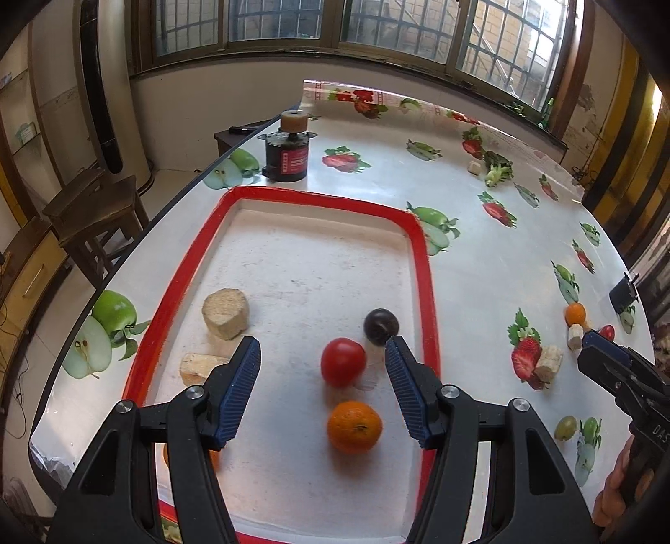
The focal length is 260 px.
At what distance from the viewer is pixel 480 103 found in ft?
2.928

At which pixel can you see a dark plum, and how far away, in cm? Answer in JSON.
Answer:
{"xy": [380, 327], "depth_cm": 18.4}

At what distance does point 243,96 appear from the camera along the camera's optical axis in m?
1.168

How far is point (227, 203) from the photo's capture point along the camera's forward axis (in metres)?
0.255

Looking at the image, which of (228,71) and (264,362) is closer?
(264,362)

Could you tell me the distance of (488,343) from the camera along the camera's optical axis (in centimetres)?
20.4

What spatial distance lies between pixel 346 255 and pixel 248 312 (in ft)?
0.369

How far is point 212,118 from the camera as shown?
4.275 feet

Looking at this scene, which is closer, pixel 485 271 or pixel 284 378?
pixel 284 378

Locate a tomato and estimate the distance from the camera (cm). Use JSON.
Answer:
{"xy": [344, 362], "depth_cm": 16.0}

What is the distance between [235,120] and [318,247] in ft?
4.868

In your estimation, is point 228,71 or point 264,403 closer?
point 264,403

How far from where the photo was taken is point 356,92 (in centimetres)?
41.6

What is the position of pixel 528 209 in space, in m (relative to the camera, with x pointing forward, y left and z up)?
(0.380, -0.410, 0.129)

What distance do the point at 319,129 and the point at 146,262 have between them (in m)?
0.403

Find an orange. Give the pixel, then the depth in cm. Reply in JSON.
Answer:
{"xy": [354, 426], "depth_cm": 13.2}

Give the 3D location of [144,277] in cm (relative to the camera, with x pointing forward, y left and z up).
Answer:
(20.0, 16.5, -0.2)

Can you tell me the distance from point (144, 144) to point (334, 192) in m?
2.057

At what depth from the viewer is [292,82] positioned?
107.3 cm

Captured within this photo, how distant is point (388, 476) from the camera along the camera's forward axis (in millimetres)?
134

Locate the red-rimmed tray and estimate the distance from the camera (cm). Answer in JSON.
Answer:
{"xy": [421, 247], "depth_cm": 23.9}
